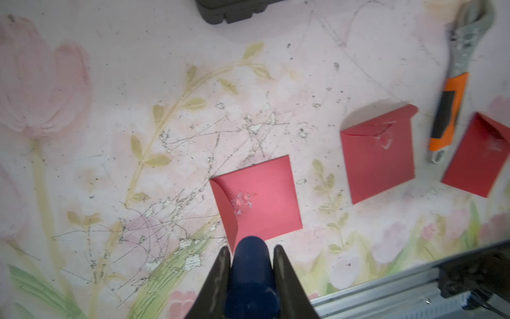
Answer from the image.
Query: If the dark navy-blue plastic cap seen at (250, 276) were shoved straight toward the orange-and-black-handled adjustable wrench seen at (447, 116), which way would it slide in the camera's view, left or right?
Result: right
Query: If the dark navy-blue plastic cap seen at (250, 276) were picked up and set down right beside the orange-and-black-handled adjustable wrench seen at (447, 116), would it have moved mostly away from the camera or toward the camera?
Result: away from the camera
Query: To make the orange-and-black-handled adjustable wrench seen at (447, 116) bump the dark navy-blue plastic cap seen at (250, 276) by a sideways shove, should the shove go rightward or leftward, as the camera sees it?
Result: leftward
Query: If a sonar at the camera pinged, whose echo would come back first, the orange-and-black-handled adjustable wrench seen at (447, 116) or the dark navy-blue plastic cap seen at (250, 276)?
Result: the dark navy-blue plastic cap
